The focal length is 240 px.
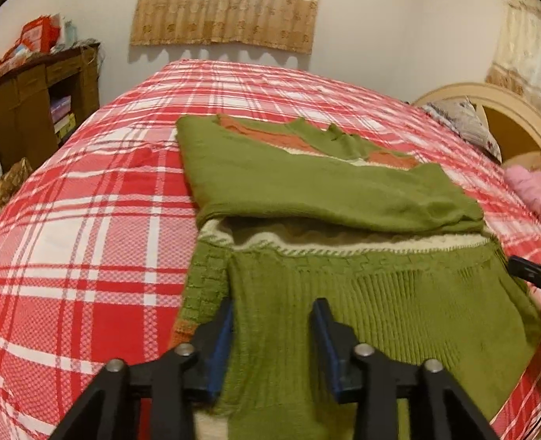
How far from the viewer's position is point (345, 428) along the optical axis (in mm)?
73

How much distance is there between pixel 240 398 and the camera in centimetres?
8.1

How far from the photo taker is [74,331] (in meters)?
0.09

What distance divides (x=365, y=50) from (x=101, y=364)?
8.429 feet

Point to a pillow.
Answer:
[464,120]

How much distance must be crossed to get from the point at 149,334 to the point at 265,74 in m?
0.94

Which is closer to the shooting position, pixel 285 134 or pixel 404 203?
pixel 404 203

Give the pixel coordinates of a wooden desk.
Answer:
(31, 96)

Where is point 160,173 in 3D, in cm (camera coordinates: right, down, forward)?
(-9.5, -4.2, 19.1)

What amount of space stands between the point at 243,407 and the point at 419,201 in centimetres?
24.4

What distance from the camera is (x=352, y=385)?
0.196ft

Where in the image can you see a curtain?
(223, 10)

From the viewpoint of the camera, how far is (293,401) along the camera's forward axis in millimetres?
84

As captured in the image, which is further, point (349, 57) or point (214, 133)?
point (349, 57)

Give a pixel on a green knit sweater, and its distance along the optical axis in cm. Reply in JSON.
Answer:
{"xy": [318, 194], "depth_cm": 18.7}

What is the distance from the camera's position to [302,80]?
0.79m

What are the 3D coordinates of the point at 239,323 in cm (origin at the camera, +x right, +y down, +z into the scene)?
(-1.5, 4.8, 10.4)

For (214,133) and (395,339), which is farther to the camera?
(214,133)

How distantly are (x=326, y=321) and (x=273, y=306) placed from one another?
3.3 centimetres

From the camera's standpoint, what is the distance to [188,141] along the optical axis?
209 millimetres

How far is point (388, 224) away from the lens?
18.7 cm
